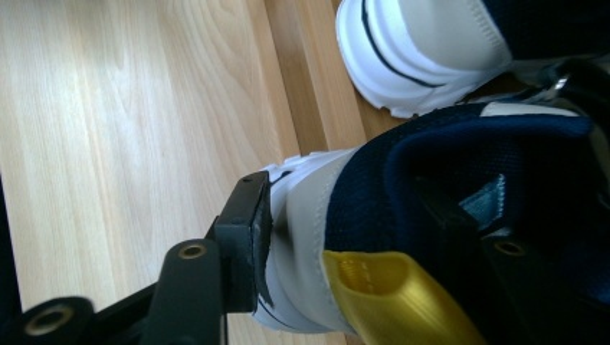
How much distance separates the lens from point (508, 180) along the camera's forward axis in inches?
4.12

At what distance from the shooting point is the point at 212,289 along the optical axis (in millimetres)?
58

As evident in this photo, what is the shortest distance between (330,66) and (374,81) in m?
0.03

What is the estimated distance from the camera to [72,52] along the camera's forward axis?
1.090 feet

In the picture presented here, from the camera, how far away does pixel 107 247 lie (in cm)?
31.8

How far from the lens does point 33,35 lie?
0.33 metres

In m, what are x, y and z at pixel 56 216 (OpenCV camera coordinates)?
(-0.250, 0.045, 0.313)

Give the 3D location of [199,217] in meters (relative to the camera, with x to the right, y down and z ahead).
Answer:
(-0.113, 0.049, 0.337)

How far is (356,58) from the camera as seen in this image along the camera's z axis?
0.509ft

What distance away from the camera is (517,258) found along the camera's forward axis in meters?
0.06

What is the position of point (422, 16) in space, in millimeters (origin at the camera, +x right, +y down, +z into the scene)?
(49, -65, 130)

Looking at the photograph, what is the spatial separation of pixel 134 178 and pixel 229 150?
0.339 feet

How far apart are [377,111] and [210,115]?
0.23 metres

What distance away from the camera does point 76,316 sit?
0.06m

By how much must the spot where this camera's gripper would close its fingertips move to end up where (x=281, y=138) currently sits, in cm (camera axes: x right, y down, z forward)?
(-3.5, -4.5, 24.8)

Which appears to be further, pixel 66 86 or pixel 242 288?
pixel 66 86

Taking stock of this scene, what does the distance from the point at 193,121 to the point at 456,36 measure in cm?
28.7

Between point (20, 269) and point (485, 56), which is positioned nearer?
point (485, 56)

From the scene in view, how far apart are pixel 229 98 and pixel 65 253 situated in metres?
0.23

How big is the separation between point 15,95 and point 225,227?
38.0 cm

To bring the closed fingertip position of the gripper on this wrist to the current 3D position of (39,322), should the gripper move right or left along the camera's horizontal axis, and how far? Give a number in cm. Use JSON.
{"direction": "left", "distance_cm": 5.4}

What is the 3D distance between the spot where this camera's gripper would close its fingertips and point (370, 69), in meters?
0.07

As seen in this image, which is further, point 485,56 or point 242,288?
point 485,56

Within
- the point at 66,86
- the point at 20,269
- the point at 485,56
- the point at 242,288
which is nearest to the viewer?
the point at 242,288

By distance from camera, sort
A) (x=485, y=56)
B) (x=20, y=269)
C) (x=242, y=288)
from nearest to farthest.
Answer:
1. (x=242, y=288)
2. (x=485, y=56)
3. (x=20, y=269)

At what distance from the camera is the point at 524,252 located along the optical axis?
66mm

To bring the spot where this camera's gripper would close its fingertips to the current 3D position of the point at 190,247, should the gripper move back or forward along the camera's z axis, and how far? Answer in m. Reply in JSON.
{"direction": "back", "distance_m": 0.043}
